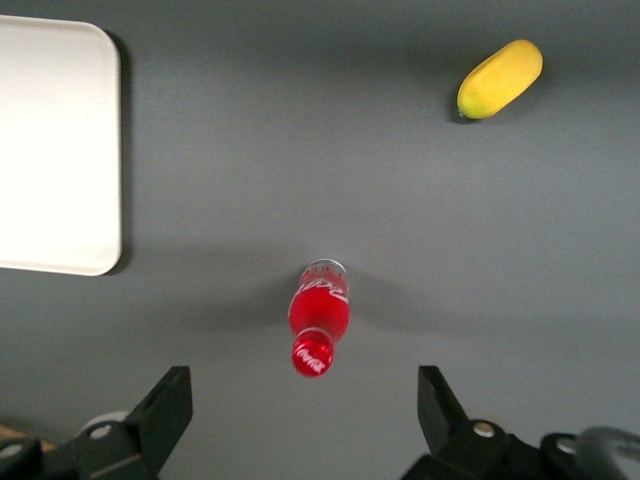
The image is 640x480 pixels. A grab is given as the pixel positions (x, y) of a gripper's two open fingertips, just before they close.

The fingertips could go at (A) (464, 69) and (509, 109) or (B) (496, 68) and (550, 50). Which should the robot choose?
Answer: A

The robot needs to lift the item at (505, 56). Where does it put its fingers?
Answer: [[473, 56], [514, 108]]

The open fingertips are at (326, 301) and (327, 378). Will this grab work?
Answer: Yes

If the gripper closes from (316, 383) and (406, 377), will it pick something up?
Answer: No

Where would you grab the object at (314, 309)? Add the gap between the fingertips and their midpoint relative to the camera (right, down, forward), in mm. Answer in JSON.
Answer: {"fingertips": [[269, 337], [360, 330]], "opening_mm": 65, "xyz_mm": [-7, 66, 272]}

